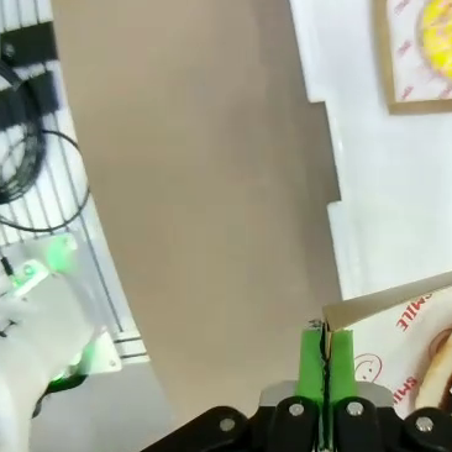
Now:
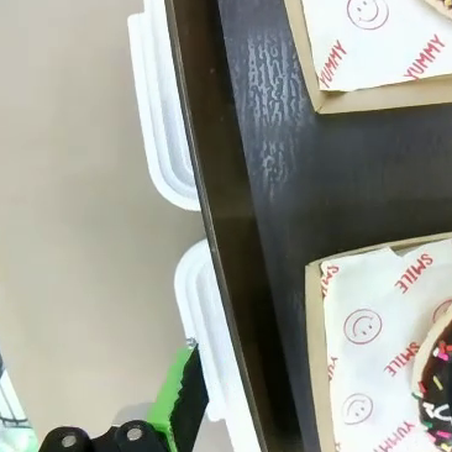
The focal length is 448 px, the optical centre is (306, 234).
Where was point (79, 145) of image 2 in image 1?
out of view
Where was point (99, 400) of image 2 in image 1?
[175, 112]
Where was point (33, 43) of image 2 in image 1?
out of view
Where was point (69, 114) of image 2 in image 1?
out of view
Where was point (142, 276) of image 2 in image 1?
out of view
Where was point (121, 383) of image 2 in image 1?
[204, 85]
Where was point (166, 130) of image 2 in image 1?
out of view
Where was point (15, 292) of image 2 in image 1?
[94, 3]
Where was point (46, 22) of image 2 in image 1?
out of view
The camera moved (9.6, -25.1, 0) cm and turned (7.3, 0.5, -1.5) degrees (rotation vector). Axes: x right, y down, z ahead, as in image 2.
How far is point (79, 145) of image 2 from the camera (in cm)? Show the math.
In image 1: out of view, so can't triangulate
Estimated depth ≈ 37.9 cm
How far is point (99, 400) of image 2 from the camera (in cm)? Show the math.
In image 1: (175, 112)
Lens distortion: too large to triangulate
Estimated depth ≈ 43.0 cm
